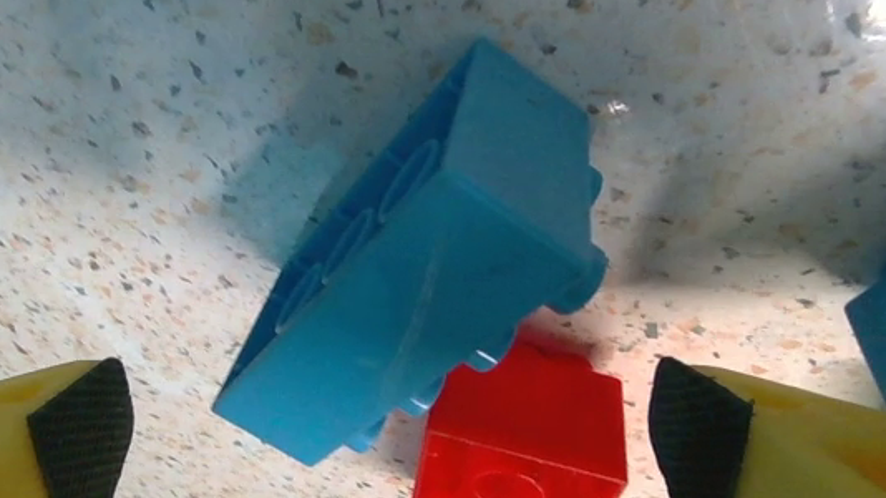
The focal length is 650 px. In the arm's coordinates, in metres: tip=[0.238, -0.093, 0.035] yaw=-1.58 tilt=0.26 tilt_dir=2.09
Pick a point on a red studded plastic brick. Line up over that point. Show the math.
Red studded plastic brick: at (523, 467)
Spot straight below the gripper: (390, 395)
Offset right in the picture ≈ 0.021 m
Offset up in the picture ≈ -0.017 m
Picture right, in the arm's axes = (cos(yaw), sin(yaw)) = (cos(-1.58), sin(-1.58)) = (-0.009, -1.000)
Picture up, in the arm's axes = (-sin(yaw), cos(yaw)) = (1.000, -0.009)
Move = offset right × picture right + offset up × picture up = 0.021 × (-0.009, -1.000) + (-0.017) × (1.000, -0.009) = (-0.017, -0.021) m
Target = tip + move = (0.238, -0.093) + (-0.017, -0.021) = (0.221, -0.114) m
Distance to move = √((-0.017)² + (-0.021)²) = 0.027 m
Lined up already (within 0.02 m)? 0.027 ≥ 0.02, so no
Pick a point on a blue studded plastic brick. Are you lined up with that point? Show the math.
Blue studded plastic brick: at (423, 261)
Spot straight below the gripper: (390, 395)
Offset right in the picture ≈ 0.005 m
Offset up in the picture ≈ 0.031 m
Picture right, in the arm's axes = (cos(yaw), sin(yaw)) = (cos(-1.58), sin(-1.58)) = (-0.009, -1.000)
Picture up, in the arm's axes = (-sin(yaw), cos(yaw)) = (1.000, -0.009)
Move = offset right × picture right + offset up × picture up = 0.005 × (-0.009, -1.000) + 0.031 × (1.000, -0.009) = (0.031, -0.005) m
Target = tip + move = (0.238, -0.093) + (0.031, -0.005) = (0.269, -0.098) m
Distance to move = √(0.031² + (-0.005)²) = 0.031 m
Lined up (within 0.02 m)? 0.031 ≥ 0.02, so no
